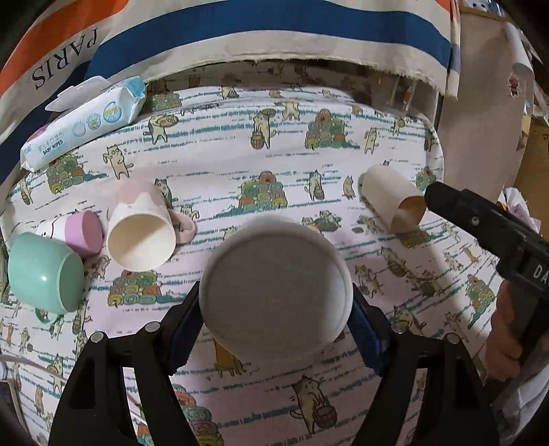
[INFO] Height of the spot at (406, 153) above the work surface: 8 centimeters
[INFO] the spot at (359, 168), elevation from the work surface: 4 centimeters
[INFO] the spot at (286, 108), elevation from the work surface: 14 centimeters
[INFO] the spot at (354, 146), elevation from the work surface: 8 centimeters
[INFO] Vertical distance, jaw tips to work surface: 7 centimeters
